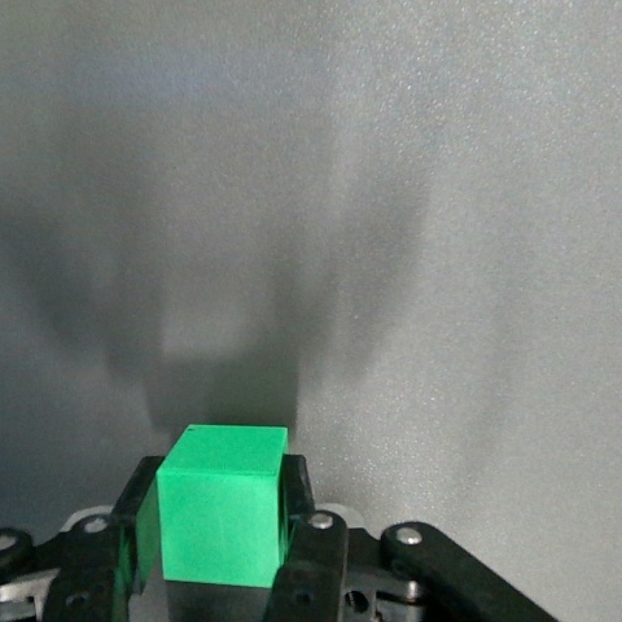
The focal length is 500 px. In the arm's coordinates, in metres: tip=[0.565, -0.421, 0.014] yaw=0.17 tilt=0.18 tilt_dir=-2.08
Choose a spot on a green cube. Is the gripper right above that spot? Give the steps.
Green cube: at (223, 507)
Where the gripper would land: (223, 506)
Offset right in the picture ≈ 0.005 m
Offset up in the picture ≈ 0.019 m
Picture right, in the arm's axes = (cos(yaw), sin(yaw)) = (cos(0.17), sin(0.17)) = (0.986, 0.169)
Picture up, in the arm's axes = (-sin(yaw), cos(yaw)) = (-0.169, 0.986)
Move = offset right × picture right + offset up × picture up = 0.005 × (0.986, 0.169) + 0.019 × (-0.169, 0.986) = (0.002, 0.020) m
Goal = tip + move = (0.565, -0.421) + (0.002, 0.020) = (0.567, -0.401) m
Distance to move = √(0.002² + 0.020²) = 0.02010 m
Lined up (within 0.02 m)? 0.02010 ≥ 0.02, so no
